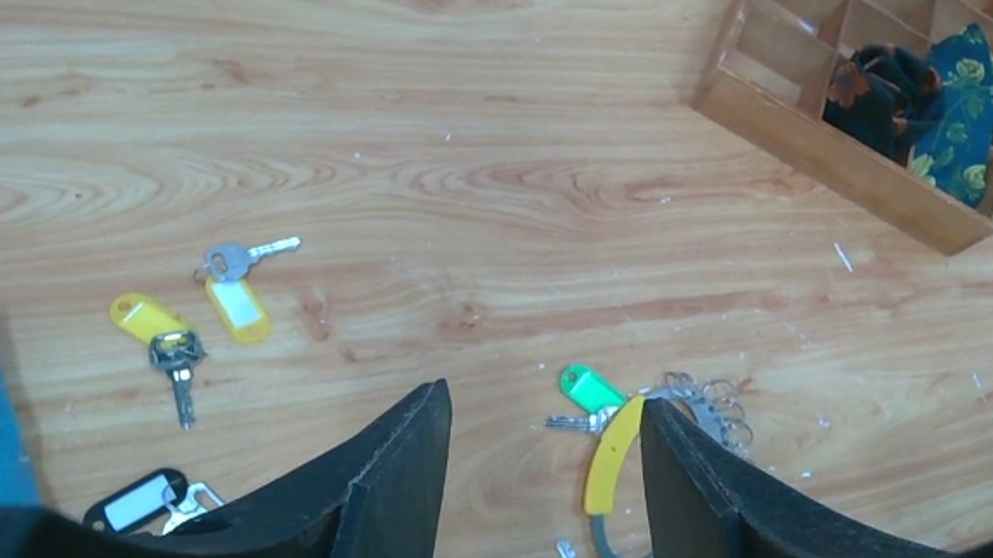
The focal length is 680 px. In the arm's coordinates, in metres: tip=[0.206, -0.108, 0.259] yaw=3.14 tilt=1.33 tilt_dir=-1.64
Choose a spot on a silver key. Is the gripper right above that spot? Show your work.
Silver key: pixel (227, 262)
Going straight down, the gripper lands at: (413, 545)
Gap right in the image ~ -0.124 m
Gap up in the image ~ 0.149 m
Image right, in the arm's axes = (cos(yaw), sin(yaw)) = (cos(3.14), sin(3.14)) = (-1.000, 0.002)
Image up, in the arm's axes = (-sin(yaw), cos(yaw)) = (-0.002, -1.000)
Move = gap right * image right + gap up * image up = -0.124 * (-1.000, 0.002) + 0.149 * (-0.002, -1.000) = (0.124, -0.149) m
New position = tip + move = (0.206, -0.108) + (0.124, -0.149) = (0.330, -0.257) m
Length of the move = sqrt(0.124**2 + (-0.149)**2) = 0.194 m
Lined up (within 0.02 m)? 0.194 >= 0.02, so no
